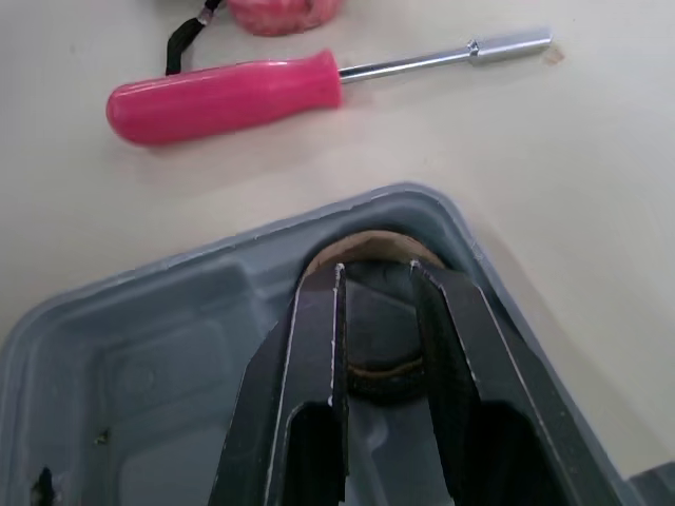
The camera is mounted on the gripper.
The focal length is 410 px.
Which of pixel column 498, row 220 and the brown tape roll at pixel column 375, row 373 is the camera farther from?
A: pixel column 498, row 220
B: the brown tape roll at pixel column 375, row 373
A: pixel column 498, row 220
Which of pixel column 526, row 67 and pixel column 107, row 347 is the camera farther from?
A: pixel column 526, row 67
B: pixel column 107, row 347
A: pixel column 526, row 67
Is distance camera to pixel column 187, row 115 smaller than 6cm?
A: Yes
B: No
B: No
